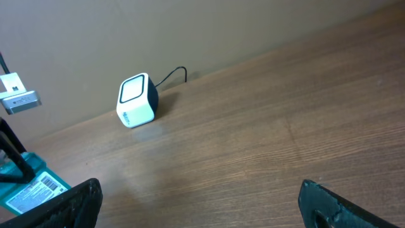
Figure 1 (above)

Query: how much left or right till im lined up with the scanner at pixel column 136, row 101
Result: left by 157 mm
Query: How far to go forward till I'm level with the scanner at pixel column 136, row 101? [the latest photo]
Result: 391 mm
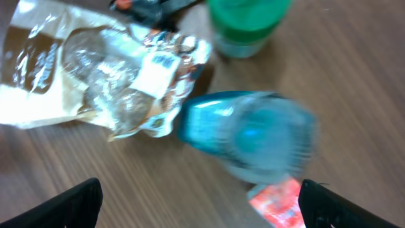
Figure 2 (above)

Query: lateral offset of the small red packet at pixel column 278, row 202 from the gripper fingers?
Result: right by 78 mm
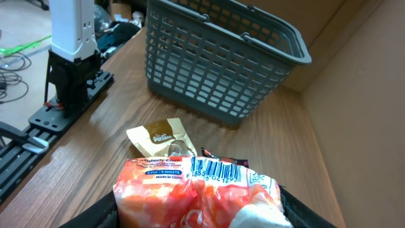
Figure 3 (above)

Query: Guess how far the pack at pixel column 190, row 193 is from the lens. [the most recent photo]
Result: 77 mm
